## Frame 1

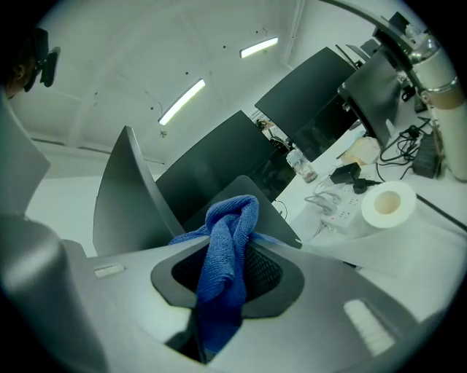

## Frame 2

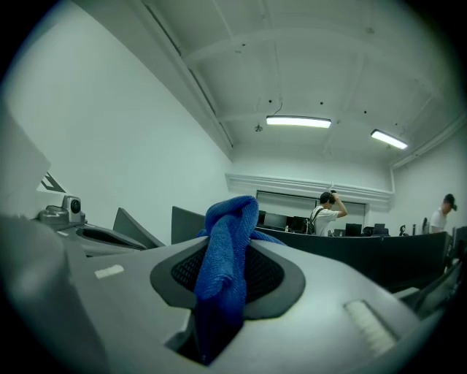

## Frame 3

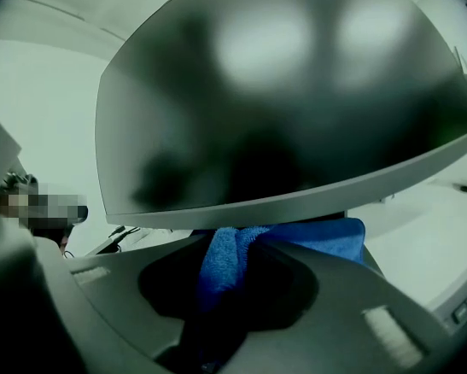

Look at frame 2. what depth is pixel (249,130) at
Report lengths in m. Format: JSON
{"estimate_m": 2.97}
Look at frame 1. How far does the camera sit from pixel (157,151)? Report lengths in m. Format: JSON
{"estimate_m": 2.95}
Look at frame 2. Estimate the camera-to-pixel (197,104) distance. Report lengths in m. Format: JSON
{"estimate_m": 2.03}
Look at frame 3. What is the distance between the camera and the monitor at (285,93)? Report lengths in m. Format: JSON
{"estimate_m": 0.06}
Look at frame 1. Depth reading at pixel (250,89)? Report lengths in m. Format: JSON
{"estimate_m": 2.69}
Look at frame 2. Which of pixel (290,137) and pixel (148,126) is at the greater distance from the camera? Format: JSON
{"estimate": "pixel (290,137)"}
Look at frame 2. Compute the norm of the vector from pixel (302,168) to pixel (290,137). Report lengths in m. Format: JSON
{"estimate_m": 0.92}
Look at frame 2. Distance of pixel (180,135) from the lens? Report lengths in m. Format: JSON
{"estimate_m": 1.53}
